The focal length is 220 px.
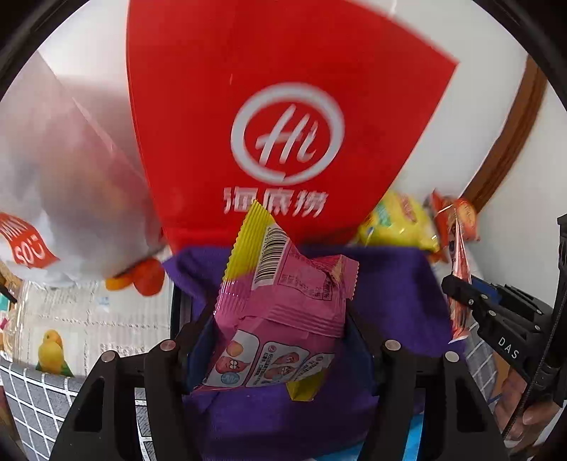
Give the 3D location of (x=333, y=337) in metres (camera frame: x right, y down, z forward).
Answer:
(0.025, 0.041, 0.091)

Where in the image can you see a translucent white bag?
[67,198]

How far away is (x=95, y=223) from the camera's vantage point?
0.141 metres

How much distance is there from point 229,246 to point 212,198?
0.205 feet

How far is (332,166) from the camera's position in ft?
0.554

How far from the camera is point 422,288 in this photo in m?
0.257

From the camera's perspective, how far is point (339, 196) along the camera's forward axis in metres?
0.199

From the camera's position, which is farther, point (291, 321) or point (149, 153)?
point (149, 153)

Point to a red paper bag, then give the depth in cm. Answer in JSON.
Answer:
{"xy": [283, 117], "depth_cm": 12.9}

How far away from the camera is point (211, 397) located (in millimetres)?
151

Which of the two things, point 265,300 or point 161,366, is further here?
point 265,300

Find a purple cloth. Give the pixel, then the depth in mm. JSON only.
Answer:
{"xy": [386, 294], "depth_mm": 256}

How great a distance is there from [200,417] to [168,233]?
0.182 meters

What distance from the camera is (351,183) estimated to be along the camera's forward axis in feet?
0.608

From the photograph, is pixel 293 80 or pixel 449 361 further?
pixel 293 80

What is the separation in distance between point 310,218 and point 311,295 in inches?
5.34

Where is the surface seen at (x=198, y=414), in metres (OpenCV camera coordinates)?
(-0.069, 0.143, 0.135)

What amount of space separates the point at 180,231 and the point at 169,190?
5.5 cm

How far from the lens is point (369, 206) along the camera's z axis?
0.704ft

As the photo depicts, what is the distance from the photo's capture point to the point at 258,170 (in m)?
0.165

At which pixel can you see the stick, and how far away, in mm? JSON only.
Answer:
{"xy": [459, 269], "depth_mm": 149}
